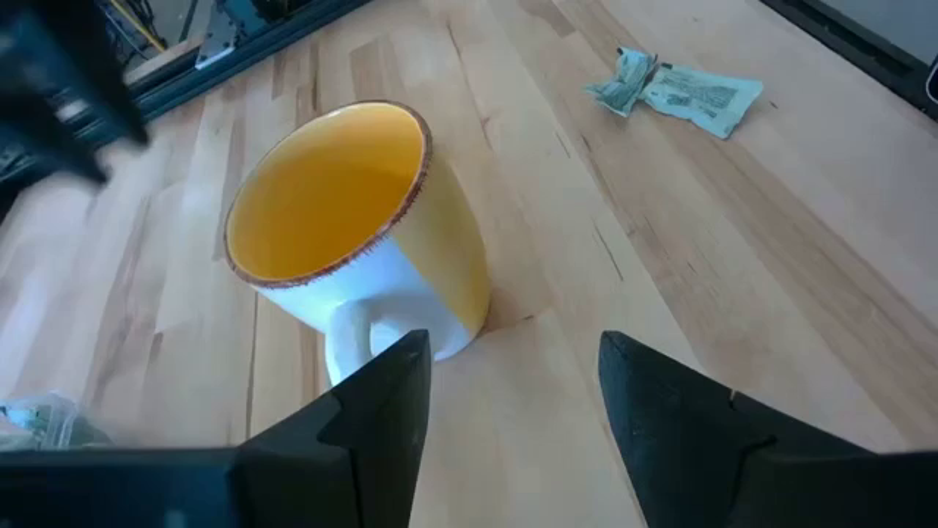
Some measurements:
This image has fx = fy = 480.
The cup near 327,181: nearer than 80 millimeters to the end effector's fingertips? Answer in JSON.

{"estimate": false}

